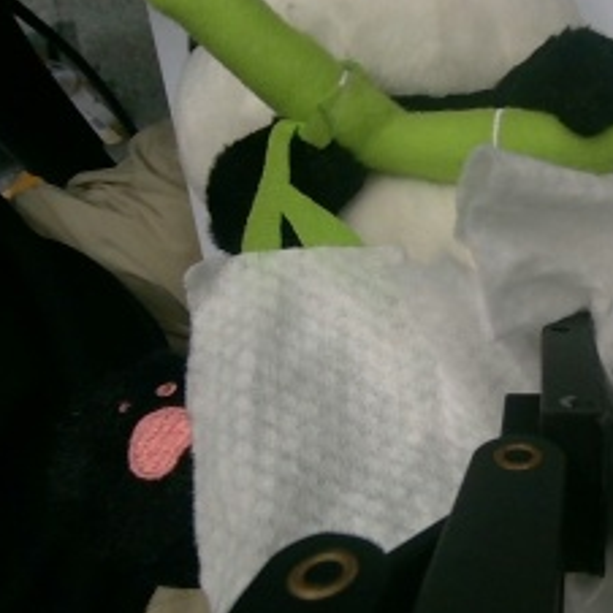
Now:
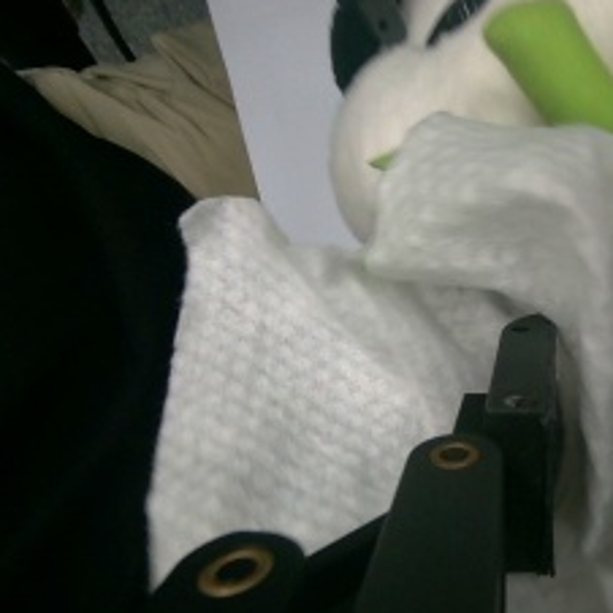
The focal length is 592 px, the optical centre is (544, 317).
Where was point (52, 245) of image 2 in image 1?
[0, 340]
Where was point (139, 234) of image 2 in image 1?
[96, 323]
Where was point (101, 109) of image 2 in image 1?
[68, 207]
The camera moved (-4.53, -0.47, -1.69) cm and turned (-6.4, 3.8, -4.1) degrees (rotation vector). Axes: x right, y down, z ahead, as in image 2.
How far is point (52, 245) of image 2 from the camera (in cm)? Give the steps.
Same point in image 1: (0, 340)
Lens distortion: too large to triangulate
Depth ≈ 28.2 cm
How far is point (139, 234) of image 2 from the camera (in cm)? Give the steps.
Same point in image 1: (96, 323)
Lens distortion: small
Without the rotation = (96, 323) rotated by (6.4, -3.8, 4.1) degrees = (30, 219)
Shift in x = 30 - 139 = -109 px
Pixels from centre = 30 - 544 = -514 px
Depth = (focal length × move right - pixels from centre × move ahead) / shift = (592 × (-4.53) - (-514) × (-1.69)) / (-109) = (-2681.76 - 868.66) / (-109) = -3550.42 / (-109) = 32.6 cm
